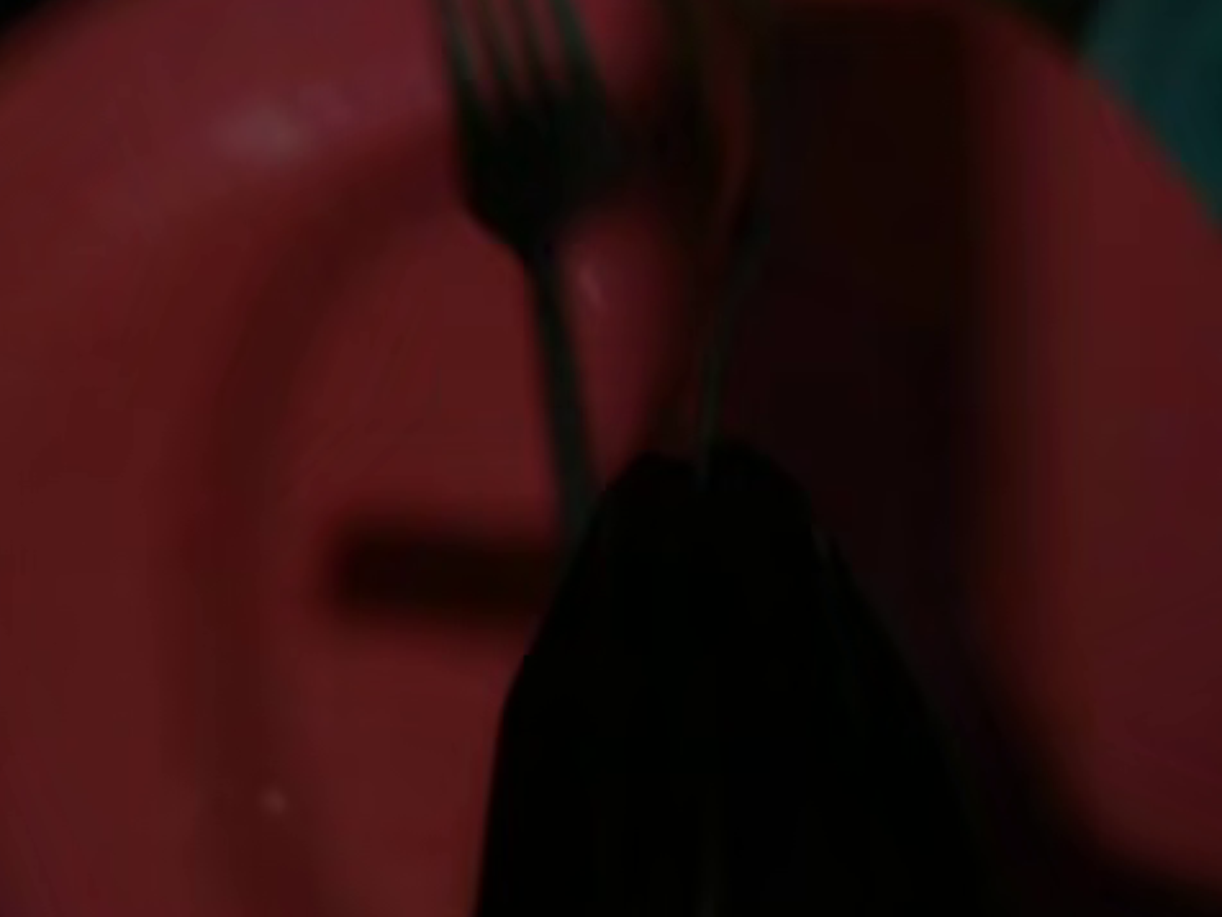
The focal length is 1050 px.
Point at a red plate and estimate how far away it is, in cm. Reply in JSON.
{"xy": [157, 342], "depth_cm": 15.2}
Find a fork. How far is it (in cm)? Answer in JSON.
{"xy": [530, 96], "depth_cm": 15.4}
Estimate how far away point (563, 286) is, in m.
0.150
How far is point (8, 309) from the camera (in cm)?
14.7
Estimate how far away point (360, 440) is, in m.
0.148
